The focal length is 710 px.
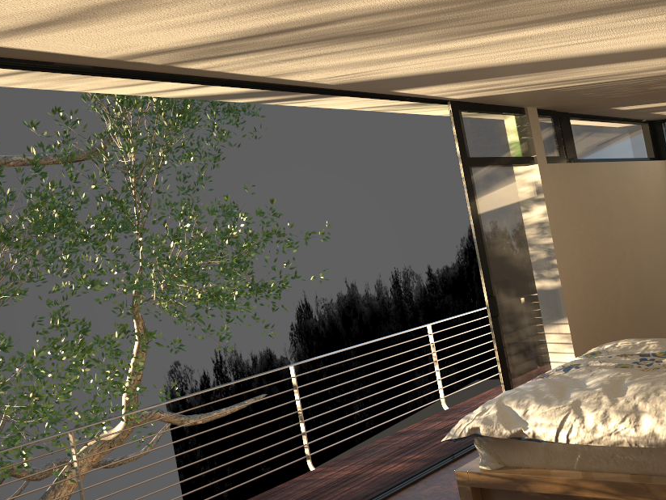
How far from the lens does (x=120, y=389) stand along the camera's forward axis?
720cm

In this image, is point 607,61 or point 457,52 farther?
point 607,61

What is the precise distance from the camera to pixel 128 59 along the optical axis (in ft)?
10.6

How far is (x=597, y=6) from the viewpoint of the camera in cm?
272

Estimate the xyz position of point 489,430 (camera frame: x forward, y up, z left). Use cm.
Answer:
(342, -87, -76)

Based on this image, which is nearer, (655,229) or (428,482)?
(428,482)

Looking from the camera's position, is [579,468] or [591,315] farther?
[591,315]

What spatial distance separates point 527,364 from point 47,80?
12.7 feet

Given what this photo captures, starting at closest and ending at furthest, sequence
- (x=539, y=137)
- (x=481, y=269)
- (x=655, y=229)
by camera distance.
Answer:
(x=481, y=269), (x=539, y=137), (x=655, y=229)

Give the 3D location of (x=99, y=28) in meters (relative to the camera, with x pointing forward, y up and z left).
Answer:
(2.68, 0.81, 0.85)

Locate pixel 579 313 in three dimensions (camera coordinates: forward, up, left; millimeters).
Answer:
(6122, -554, -2148)

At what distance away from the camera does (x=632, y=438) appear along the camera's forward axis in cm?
295

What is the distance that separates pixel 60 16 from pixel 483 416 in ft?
8.30

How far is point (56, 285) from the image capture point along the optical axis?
9027 millimetres

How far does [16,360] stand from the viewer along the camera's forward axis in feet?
20.8

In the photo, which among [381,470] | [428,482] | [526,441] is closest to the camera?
[526,441]

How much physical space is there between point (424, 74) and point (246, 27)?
5.11ft

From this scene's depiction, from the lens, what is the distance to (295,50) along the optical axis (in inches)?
127

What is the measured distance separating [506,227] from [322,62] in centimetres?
258

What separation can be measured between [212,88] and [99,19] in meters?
1.65

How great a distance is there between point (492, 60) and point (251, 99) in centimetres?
171

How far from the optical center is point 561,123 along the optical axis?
21.5 ft

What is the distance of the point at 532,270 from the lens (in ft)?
18.9
